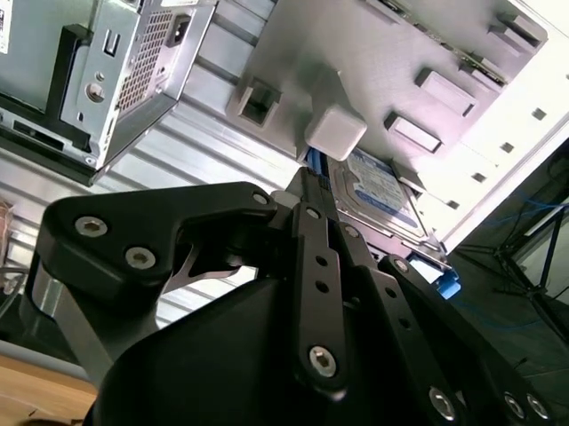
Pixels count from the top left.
Give the depth of the spot at (495,366) relative to the camera.
1. 0.143 m
2. 0.088 m
3. 0.033 m
4. 0.054 m
2
At what distance from the camera does the spot at (359,90) appear?
1. 0.157 m
2. 0.076 m
3. 0.327 m
4. 0.037 m
3
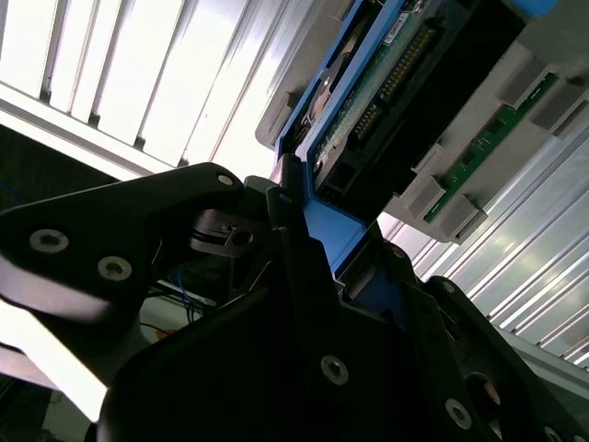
Give the depth of the spot at (258,185) relative to the camera.
1. 0.058 m
2. 0.027 m
3. 0.276 m
4. 0.126 m
4
At what distance from the camera does the spot at (360,217) appear?
1. 0.220 m
2. 0.372 m
3. 0.131 m
3
